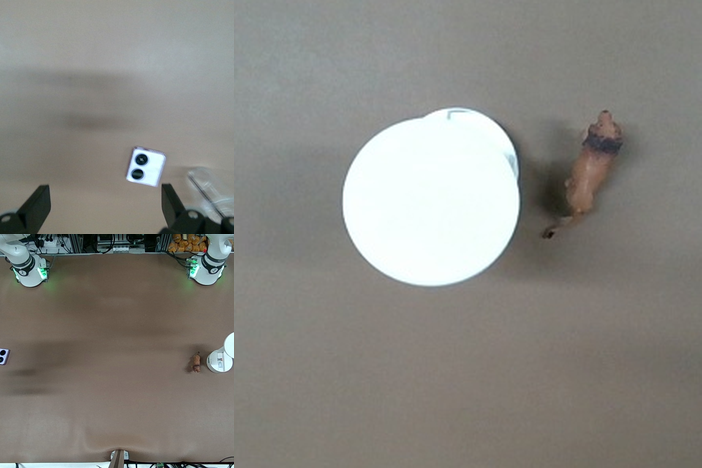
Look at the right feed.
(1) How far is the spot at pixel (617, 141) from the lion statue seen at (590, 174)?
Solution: 39 mm.
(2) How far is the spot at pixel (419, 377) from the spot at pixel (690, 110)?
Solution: 388 mm.
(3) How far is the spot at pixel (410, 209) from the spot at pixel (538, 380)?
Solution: 316 mm.
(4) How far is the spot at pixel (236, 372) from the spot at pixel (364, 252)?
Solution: 357 mm.
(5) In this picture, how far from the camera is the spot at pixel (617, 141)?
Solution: 538 mm.
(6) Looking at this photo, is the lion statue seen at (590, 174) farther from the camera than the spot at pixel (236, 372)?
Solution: No.
